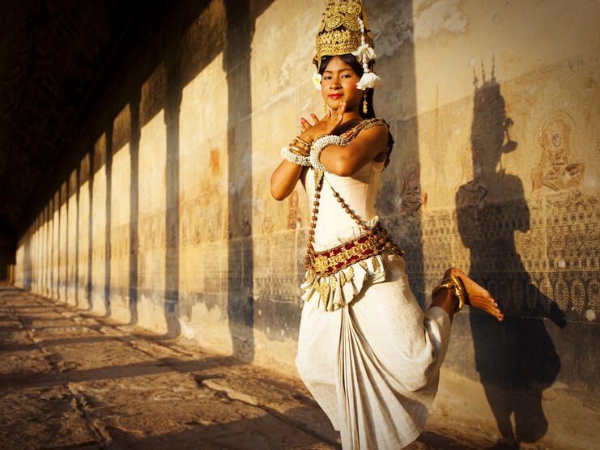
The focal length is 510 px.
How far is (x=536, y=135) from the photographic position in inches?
113

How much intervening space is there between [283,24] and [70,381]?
13.8 ft

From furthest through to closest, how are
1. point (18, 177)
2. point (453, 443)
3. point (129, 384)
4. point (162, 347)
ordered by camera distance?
1. point (18, 177)
2. point (162, 347)
3. point (129, 384)
4. point (453, 443)

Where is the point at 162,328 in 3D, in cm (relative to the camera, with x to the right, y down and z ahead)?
(-242, 181, 892)

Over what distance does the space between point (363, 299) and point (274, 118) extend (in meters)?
4.05

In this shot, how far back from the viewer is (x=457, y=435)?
308cm

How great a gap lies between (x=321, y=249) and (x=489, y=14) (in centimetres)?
206

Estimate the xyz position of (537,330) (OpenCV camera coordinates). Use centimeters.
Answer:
(126, 56, 280)

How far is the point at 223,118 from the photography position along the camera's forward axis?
22.7 ft

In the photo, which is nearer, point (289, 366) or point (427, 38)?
point (427, 38)

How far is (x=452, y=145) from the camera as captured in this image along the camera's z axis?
11.0 ft

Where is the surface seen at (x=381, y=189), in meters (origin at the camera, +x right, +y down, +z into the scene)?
(0.62, -0.27, 3.94)

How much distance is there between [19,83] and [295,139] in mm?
17260

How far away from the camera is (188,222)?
26.0ft

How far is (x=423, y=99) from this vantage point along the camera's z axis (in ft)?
11.8

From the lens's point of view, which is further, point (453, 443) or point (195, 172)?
point (195, 172)

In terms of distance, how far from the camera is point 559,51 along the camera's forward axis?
9.08ft

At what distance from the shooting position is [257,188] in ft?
19.3

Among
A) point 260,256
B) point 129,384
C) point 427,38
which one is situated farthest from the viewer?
point 260,256

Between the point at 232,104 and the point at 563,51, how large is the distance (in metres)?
4.54

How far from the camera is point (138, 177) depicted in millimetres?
10936

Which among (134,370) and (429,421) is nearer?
(429,421)

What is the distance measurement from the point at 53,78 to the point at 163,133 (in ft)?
30.4
